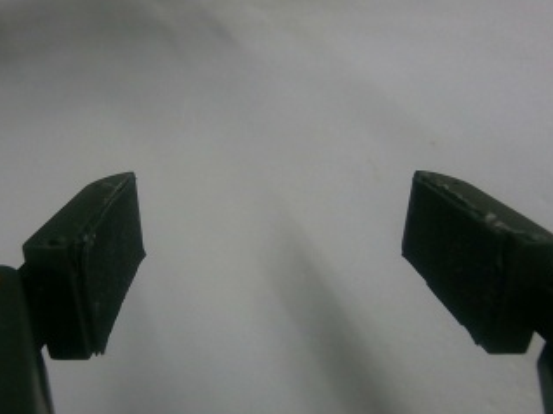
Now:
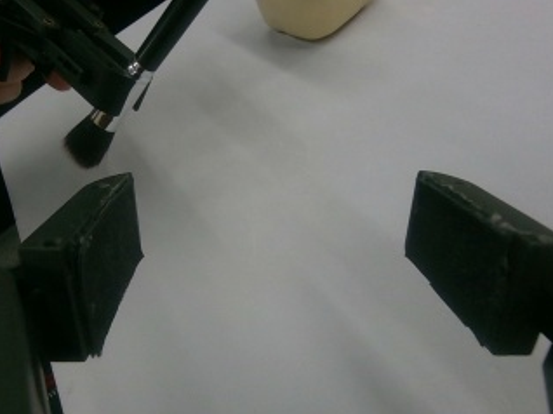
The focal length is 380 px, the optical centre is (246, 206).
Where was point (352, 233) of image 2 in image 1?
[276, 117]
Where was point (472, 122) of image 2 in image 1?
[409, 44]
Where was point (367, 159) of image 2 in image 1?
[308, 59]
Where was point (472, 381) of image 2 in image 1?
[343, 239]
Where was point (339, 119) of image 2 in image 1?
[293, 22]
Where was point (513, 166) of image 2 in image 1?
[432, 84]
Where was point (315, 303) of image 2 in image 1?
[226, 167]
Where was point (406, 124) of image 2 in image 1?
[351, 36]
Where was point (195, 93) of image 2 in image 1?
out of view
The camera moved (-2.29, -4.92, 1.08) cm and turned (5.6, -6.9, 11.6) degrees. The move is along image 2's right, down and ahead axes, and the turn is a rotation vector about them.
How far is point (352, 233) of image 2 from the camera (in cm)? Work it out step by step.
Match in image 1: (276, 117)
Lens distortion: small
With the camera's turn undone = (276, 117) rotated by (-5.6, 6.9, -11.6) degrees = (307, 145)
Parallax in y = 145 - 233 = -88 px
Pixels from centre = 145 - 206 = -61 px
Depth = (focal length * move down - pixels from centre * move ahead) / parallax = (380 * (-4.92) - (-61) * 1.08) / (-88) = (-1869.6 - (-65.88)) / (-88) = -1803.72 / (-88) = 20.5 cm
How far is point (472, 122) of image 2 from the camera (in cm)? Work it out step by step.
Match in image 1: (409, 44)
Lens distortion: small
With the camera's turn undone = (409, 44) rotated by (-5.6, 6.9, -11.6) degrees = (424, 45)
Parallax in y = 45 - 122 = -77 px
Pixels from centre = 45 - 206 = -161 px
Depth = (focal length * move down - pixels from centre * move ahead) / parallax = (380 * (-4.92) - (-161) * 1.08) / (-77) = (-1869.6 - (-173.88)) / (-77) = -1695.72 / (-77) = 22.0 cm
